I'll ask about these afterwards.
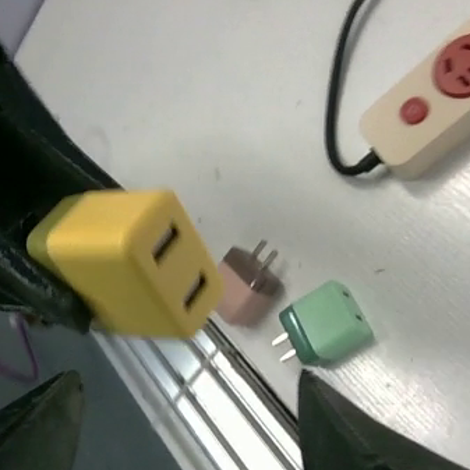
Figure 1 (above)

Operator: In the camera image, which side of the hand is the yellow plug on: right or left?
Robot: left
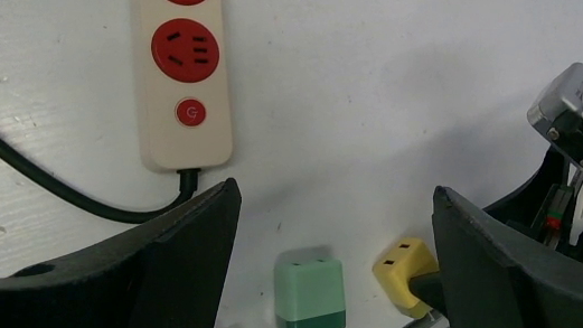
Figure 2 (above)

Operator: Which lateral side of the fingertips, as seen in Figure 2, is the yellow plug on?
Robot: right
